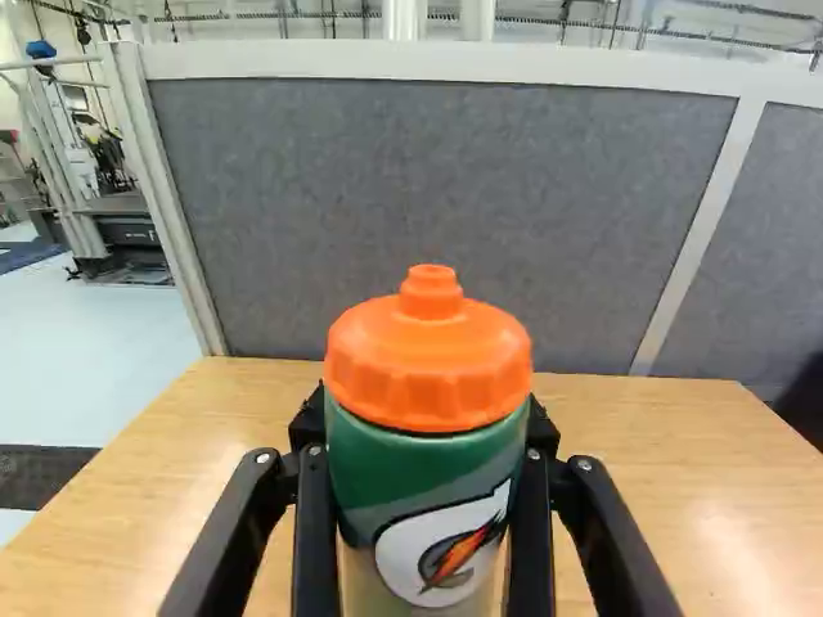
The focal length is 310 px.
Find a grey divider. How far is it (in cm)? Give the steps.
Position in the image: (322, 185)
Endpoints: (184, 210), (684, 234)
Span in the image = √((684 − 184)² + (234 − 210)²) = 501 px
True span ≈ 80.6 cm
Distance from the camera = focal length × true span ÷ span in the image = 310 × 80.6 ÷ 501 = 49.9 cm
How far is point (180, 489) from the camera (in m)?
0.371
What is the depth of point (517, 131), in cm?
42.5
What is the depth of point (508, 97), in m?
0.406
